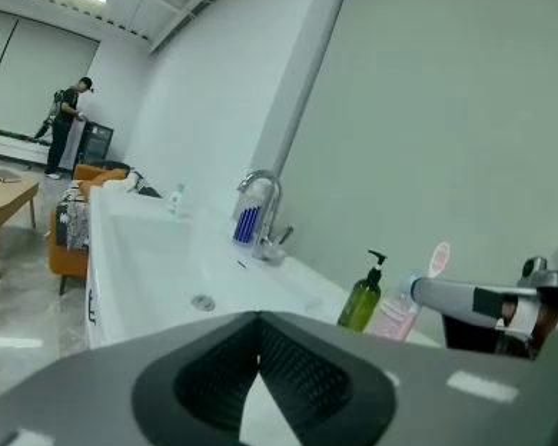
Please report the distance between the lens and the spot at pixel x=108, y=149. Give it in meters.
From the lens, the spot at pixel x=108, y=149 is about 2.761 meters away.
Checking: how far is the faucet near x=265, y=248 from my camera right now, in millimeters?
Seen from the camera, the faucet near x=265, y=248 lies at a depth of 591 millimeters.
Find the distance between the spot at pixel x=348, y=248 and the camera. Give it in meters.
From the lens, the spot at pixel x=348, y=248 is about 0.719 meters away.
